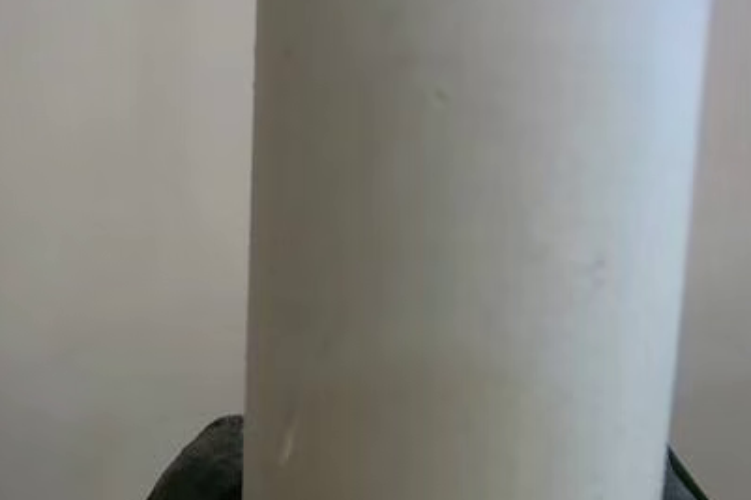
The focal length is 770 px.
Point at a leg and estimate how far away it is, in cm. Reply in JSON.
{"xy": [474, 390], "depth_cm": 5.4}
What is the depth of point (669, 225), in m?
0.06
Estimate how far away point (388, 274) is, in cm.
5.5
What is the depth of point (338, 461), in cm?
5.7
